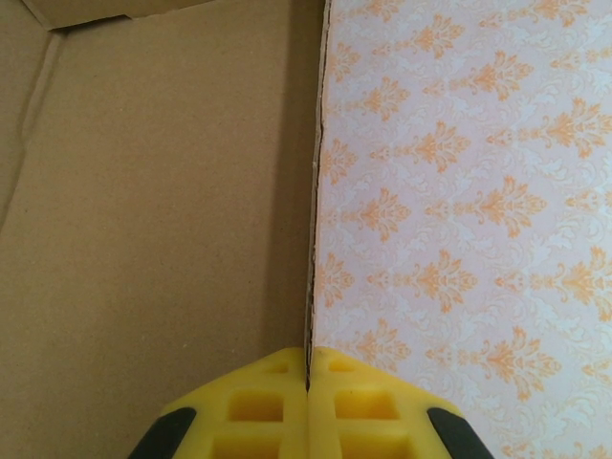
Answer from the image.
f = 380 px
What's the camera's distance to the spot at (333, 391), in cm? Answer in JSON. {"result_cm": 7.1}
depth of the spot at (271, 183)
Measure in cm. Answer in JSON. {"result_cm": 15.8}
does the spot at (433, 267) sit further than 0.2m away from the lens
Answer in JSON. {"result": true}
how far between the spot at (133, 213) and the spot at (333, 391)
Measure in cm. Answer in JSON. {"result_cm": 13.3}
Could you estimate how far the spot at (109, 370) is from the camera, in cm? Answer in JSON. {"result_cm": 15.1}
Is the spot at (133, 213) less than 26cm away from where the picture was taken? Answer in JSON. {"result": true}
